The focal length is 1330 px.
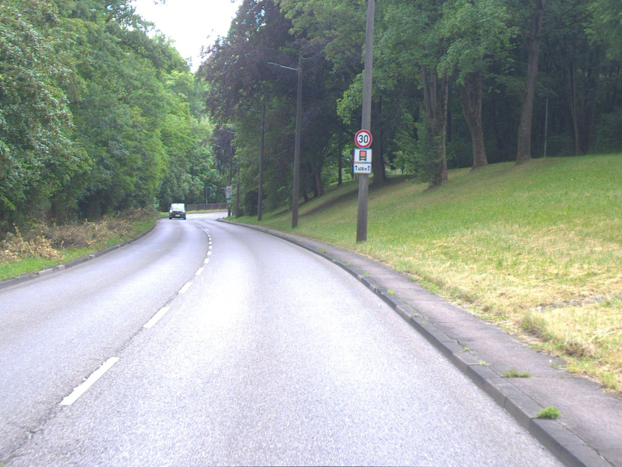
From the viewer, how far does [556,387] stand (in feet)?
34.8

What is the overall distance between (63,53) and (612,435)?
31.8 meters

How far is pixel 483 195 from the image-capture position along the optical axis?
168 ft

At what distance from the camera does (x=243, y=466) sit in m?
7.83

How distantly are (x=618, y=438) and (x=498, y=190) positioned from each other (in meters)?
42.9

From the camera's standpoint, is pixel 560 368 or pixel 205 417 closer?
pixel 205 417

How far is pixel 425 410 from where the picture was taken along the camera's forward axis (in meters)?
10.3

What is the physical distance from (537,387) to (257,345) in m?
4.59

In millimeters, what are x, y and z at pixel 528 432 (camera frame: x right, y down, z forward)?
(1485, 1352, 9124)

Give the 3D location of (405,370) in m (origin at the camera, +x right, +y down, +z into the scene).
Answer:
(0.89, 1.27, 12.48)

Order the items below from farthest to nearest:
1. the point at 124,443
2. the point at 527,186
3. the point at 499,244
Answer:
the point at 527,186 > the point at 499,244 > the point at 124,443

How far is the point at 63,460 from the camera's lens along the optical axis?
7977mm

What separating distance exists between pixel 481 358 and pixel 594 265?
32.1 ft

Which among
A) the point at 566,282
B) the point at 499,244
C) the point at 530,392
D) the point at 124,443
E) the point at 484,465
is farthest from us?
the point at 499,244

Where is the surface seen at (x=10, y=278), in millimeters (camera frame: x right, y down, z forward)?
(-5530, 822, 24501)

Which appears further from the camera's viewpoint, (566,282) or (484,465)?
(566,282)

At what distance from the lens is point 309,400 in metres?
10.5

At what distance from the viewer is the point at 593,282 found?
1859 centimetres

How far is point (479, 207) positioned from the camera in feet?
150

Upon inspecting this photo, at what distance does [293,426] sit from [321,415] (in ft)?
1.60

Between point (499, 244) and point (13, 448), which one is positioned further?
point (499, 244)

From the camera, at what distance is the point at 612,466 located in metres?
7.54

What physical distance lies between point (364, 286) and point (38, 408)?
14.8 metres
